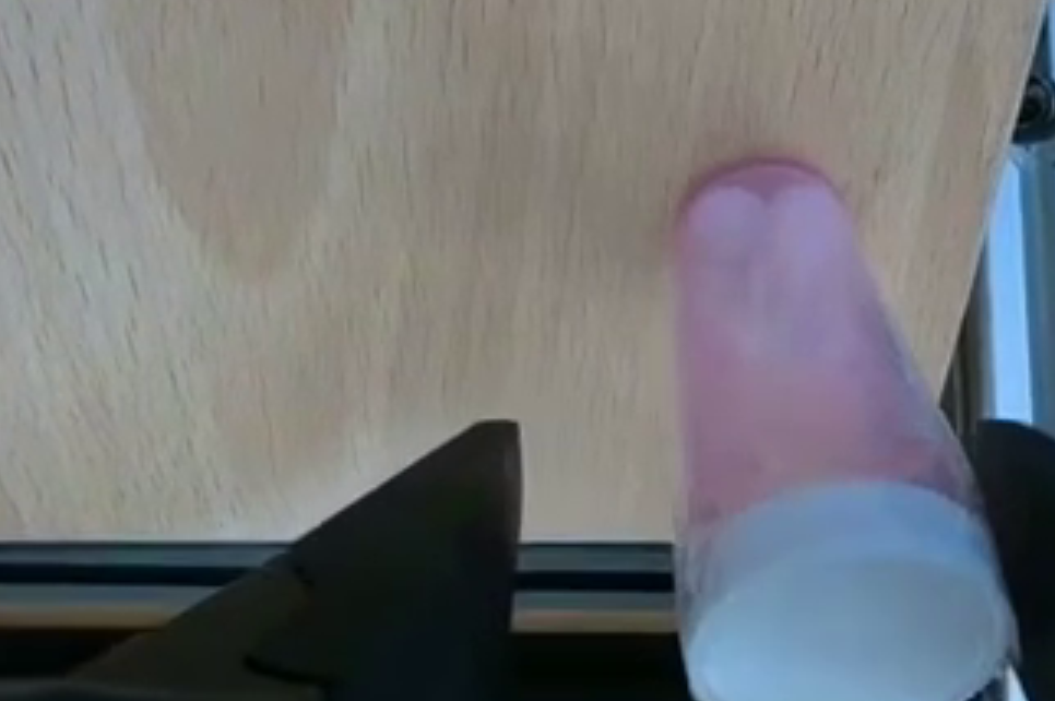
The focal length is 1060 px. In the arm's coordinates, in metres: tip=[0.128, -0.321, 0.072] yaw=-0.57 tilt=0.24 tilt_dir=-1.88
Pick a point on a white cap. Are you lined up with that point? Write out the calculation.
White cap: pixel (850, 617)
Going straight down, the gripper lands at: (743, 474)
Offset right in the picture ~ 0.004 m
Offset up in the picture ~ 0.011 m, ignoring height (the point only appears below the landing spot because of the viewpoint)
Picture right, in the arm's axes = (cos(yaw), sin(yaw)) = (cos(-0.57), sin(-0.57)) = (0.842, -0.540)
Picture up, in the arm's axes = (-sin(yaw), cos(yaw)) = (0.540, 0.842)
Move = offset right * picture right + offset up * picture up = 0.004 * (0.842, -0.540) + 0.011 * (0.540, 0.842) = (0.009, 0.007) m
Goal = tip + move = (0.128, -0.321) + (0.009, 0.007) = (0.137, -0.314) m
Length of the move = sqrt(0.009**2 + 0.007**2) = 0.011 m
Lined up (within 0.02 m)? 0.011 < 0.02, so yes
